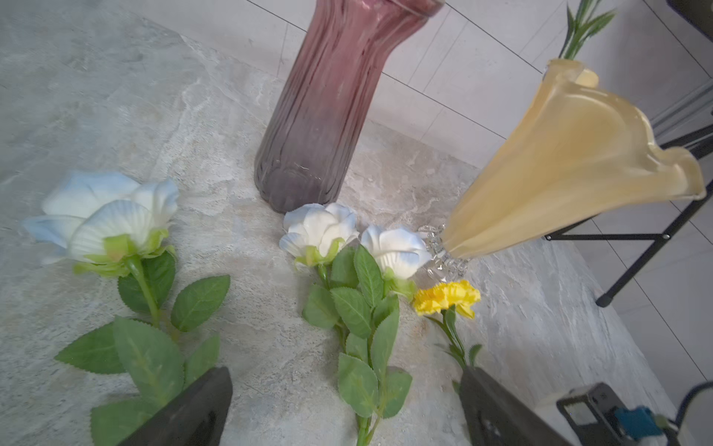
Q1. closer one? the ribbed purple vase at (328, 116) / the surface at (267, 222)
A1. Depth-wise, of the ribbed purple vase at (328, 116) and the surface at (267, 222), the nearer is the ribbed purple vase at (328, 116).

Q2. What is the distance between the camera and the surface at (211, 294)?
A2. The camera sees the surface at (211, 294) at a depth of 0.195 metres.

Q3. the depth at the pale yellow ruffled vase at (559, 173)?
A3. In camera coordinates, the pale yellow ruffled vase at (559, 173) has a depth of 0.206 metres.

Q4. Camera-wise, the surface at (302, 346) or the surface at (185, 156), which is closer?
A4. The surface at (302, 346) and the surface at (185, 156) differ in depth, and the closer of them is the surface at (302, 346).

